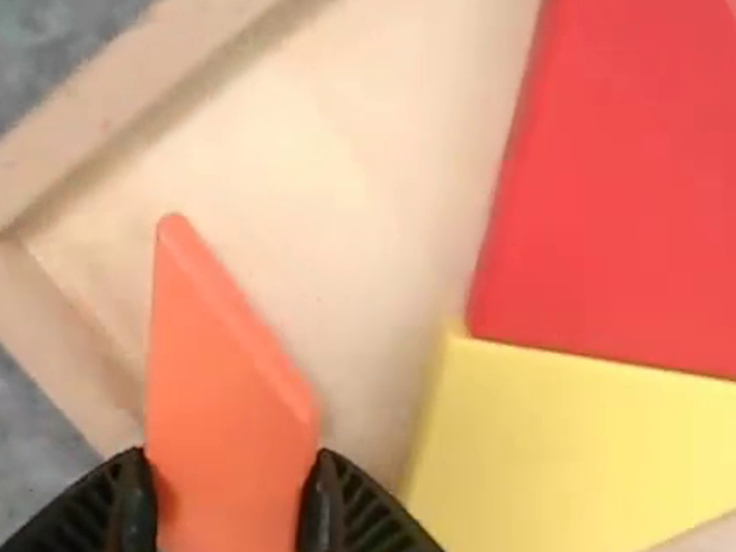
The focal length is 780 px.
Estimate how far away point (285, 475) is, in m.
0.124
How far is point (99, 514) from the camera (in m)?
0.106
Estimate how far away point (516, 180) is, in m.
0.108
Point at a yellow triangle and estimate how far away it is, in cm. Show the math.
Position in the image: (597, 457)
Endpoints: (416, 465), (726, 514)
Apparent size = √((726 − 416)² + (514 − 465)²) = 314 px
True size ≈ 4.9 cm
Depth = focal length × true size ÷ apparent size = 780 × 4.9 ÷ 314 = 12.2 cm
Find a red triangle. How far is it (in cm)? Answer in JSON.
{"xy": [642, 147], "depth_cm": 10.4}
